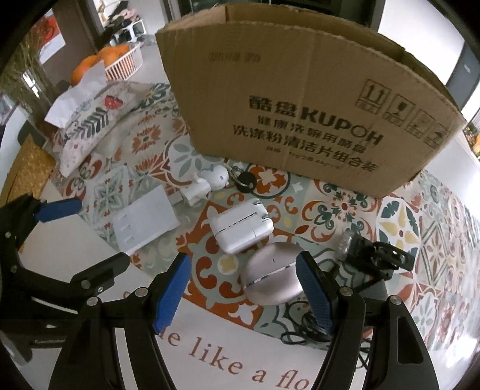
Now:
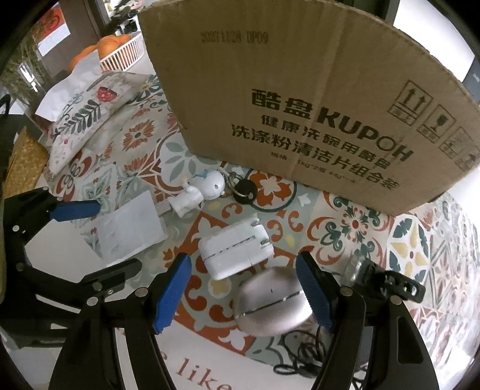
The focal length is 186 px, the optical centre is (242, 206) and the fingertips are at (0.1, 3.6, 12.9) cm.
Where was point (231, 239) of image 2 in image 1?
[237, 217]
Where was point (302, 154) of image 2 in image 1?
[292, 147]
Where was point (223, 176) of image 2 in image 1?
[226, 169]
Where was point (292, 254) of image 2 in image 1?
[289, 233]
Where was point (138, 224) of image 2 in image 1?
[151, 216]
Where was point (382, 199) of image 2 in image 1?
[366, 183]
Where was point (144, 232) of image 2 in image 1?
[158, 222]
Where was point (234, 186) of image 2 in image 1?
[236, 177]
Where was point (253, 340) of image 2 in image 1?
[260, 313]
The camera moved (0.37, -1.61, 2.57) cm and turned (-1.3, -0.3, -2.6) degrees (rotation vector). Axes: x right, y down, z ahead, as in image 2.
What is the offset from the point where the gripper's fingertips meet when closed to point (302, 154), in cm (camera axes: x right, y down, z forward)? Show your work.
Same point in image 1: (292, 147)
Lens distortion: small
With the camera's turn undone = (292, 147) rotated by (1.3, 0.3, 2.6) degrees = (296, 145)
Shift in y = 145 - 154 = -9 px, too small to triangulate
Depth ≈ 12.4 cm
Right of the camera ≈ 4.3 cm
Down from the camera ≈ -3.7 cm
From the fingertips = (right, down, depth) - fingertips = (4.3, -3.7, 12.4) - (0.1, 3.6, 12.9) = (4.2, -7.3, -0.5) cm
If I closed now, would that point be between the fingertips? no
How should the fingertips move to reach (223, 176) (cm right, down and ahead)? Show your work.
Same point in image 1: (226, 169)
Lens distortion: small
With the camera's turn undone = (226, 169) rotated by (1.3, 0.3, 2.6) degrees = (229, 164)
Shift in y = 164 - 176 = -12 px
Pixels from centre = 164 - 206 = -42 px
Depth = (focal length × move down - pixels from centre × move ahead) / shift = (186 × (-1.61) - (-42) × 2.57) / (-12) = (-299.46 - (-107.94)) / (-12) = -191.52 / (-12) = 16.0 cm
Right of the camera = (x - centre x) × depth / focal length = (223 - 242) × 16.0 / 186 = -1.6 cm
Down from the camera = (y - centre y) × depth / focal length = (176 - 206) × 16.0 / 186 = -2.6 cm
From the fingertips = (right, down, depth) - fingertips = (-1.6, -2.6, 16.0) - (0.1, 3.6, 12.9) = (-1.7, -6.2, 3.1) cm
If I closed now, would that point be between the fingertips? no
